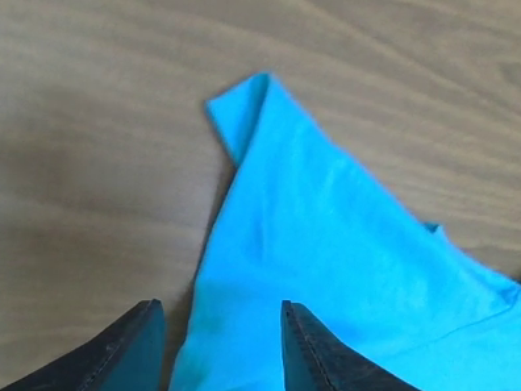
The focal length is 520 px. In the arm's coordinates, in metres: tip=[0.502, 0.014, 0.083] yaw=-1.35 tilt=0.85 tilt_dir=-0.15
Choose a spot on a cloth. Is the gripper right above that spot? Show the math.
Cloth: pixel (309, 233)
Going straight down, the gripper lands at: (167, 279)
Offset right in the image ≈ 0.060 m
Offset up in the image ≈ 0.016 m
Image right, in the arm's axes = (cos(yaw), sin(yaw)) = (cos(-1.35), sin(-1.35)) = (0.219, -0.976)
Image up, in the arm's axes = (-sin(yaw), cos(yaw)) = (0.976, 0.219)
Move = offset right × image right + offset up × image up = 0.060 × (0.219, -0.976) + 0.016 × (0.976, 0.219) = (0.029, -0.055) m
Goal = tip + move = (0.502, 0.014) + (0.029, -0.055) = (0.531, -0.041) m
Distance to move = √(0.029² + (-0.055)²) = 0.062 m
Lined up (within 0.02 m)? 0.062 ≥ 0.02, so no
